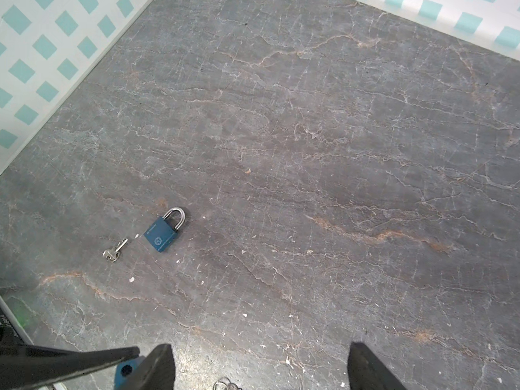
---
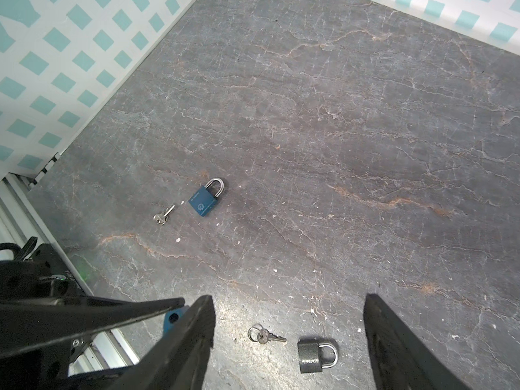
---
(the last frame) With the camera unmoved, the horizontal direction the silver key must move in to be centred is right.
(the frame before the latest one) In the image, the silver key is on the left.
